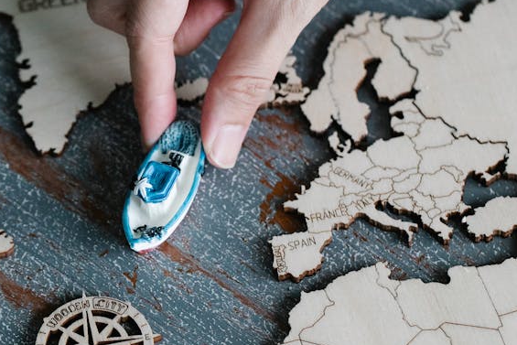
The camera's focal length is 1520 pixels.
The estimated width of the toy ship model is 0.021 m.
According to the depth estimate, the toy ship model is 0.524 m from the camera.
